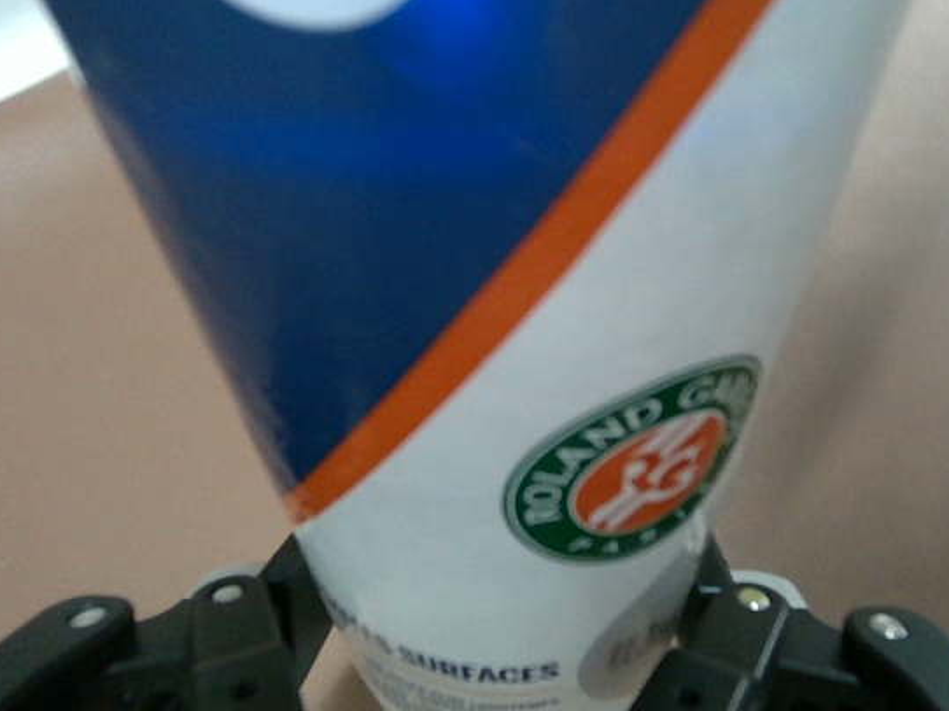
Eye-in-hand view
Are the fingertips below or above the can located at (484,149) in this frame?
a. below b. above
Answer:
a.
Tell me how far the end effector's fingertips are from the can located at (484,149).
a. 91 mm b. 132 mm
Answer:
b.
